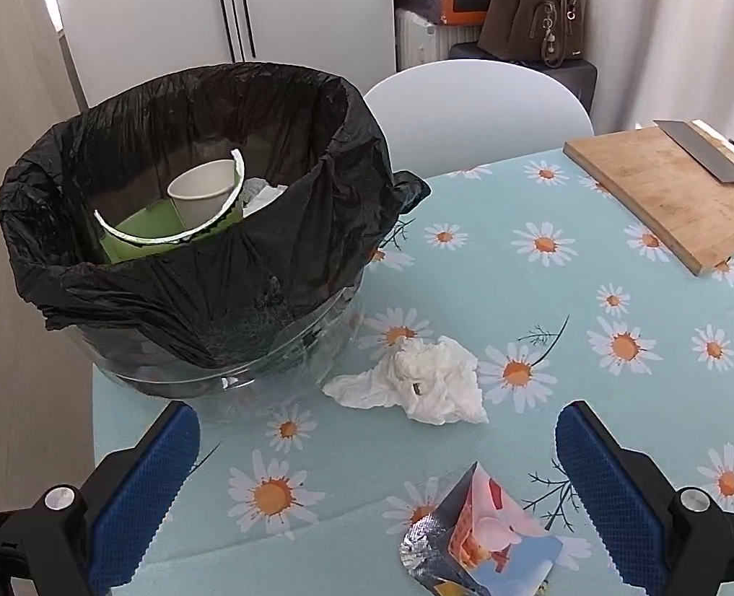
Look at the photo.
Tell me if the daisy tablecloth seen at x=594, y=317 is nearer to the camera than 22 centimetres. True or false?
false

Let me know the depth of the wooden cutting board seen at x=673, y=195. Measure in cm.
around 44.3 centimetres

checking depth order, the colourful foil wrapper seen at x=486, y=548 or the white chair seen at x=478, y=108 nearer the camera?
the colourful foil wrapper

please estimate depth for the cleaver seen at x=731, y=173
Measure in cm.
around 46.5 centimetres

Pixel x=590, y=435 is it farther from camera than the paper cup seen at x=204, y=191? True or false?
false

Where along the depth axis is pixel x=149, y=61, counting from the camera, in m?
around 1.045 metres

